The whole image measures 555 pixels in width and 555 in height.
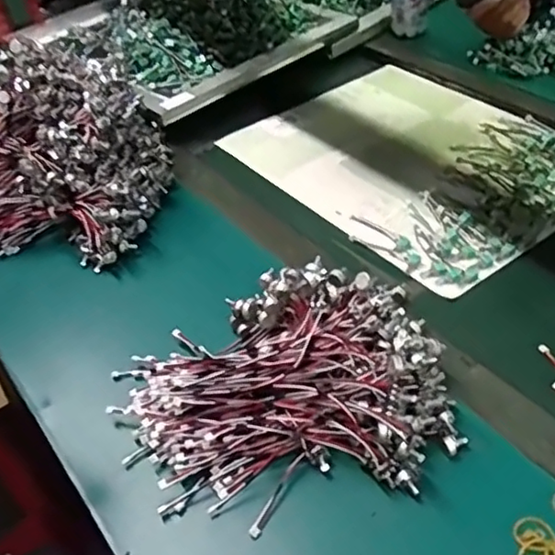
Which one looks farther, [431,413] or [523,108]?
[523,108]

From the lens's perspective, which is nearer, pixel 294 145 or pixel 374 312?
pixel 374 312

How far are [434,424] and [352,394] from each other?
0.074 m

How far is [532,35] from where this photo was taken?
1.017 metres

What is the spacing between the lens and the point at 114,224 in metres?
0.726

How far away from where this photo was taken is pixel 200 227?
0.758 meters

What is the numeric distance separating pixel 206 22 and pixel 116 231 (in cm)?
48.6

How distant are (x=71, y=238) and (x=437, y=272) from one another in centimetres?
42.3

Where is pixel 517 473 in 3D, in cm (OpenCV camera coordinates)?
(19.0, 15.5, 50.7)

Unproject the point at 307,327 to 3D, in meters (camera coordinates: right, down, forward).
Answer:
(0.026, 0.043, 0.555)

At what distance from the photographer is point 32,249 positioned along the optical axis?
0.773m

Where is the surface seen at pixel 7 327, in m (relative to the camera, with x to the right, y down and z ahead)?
(-0.304, 0.057, 0.730)

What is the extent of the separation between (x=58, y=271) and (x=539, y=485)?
549 millimetres

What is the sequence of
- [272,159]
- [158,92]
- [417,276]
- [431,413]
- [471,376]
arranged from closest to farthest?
1. [431,413]
2. [471,376]
3. [417,276]
4. [272,159]
5. [158,92]

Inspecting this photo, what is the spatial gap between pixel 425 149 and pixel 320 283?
387 millimetres

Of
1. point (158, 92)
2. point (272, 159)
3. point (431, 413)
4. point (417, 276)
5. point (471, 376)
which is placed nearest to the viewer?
point (431, 413)

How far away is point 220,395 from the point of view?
54.2 centimetres

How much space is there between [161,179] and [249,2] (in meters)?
0.410

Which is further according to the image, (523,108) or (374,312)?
(523,108)

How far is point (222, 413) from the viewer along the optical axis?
0.536 metres

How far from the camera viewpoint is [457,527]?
489 mm

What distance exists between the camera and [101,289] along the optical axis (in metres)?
0.729

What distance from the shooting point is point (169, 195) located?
2.670 ft
